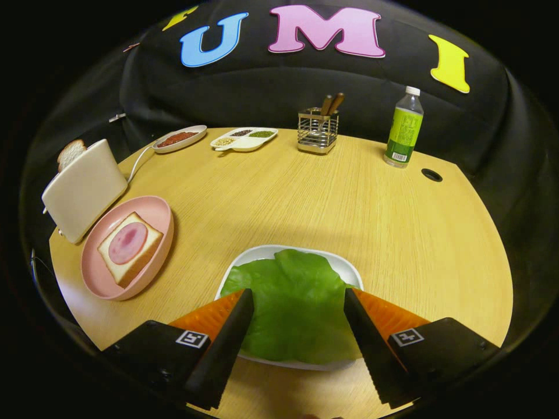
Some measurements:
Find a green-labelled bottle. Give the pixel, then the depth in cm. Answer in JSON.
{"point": [404, 127], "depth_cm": 29}
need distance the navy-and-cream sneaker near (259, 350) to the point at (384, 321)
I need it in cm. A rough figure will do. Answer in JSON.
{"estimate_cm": null}
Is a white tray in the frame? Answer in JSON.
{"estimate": true}
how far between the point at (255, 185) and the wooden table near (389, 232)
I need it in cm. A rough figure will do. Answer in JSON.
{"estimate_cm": 23}
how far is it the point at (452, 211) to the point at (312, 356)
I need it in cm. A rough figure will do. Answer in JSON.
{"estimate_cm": 35}
